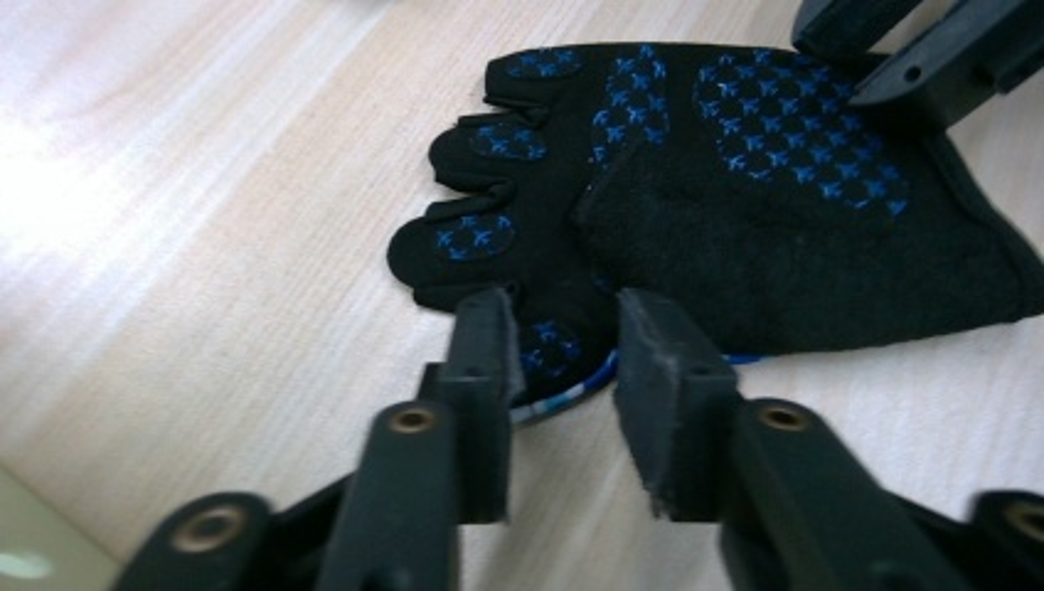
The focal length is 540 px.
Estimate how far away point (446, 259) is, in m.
0.120
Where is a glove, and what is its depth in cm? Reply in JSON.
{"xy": [675, 171], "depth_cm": 11.1}
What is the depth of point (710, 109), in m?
0.125
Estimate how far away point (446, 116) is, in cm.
14.0
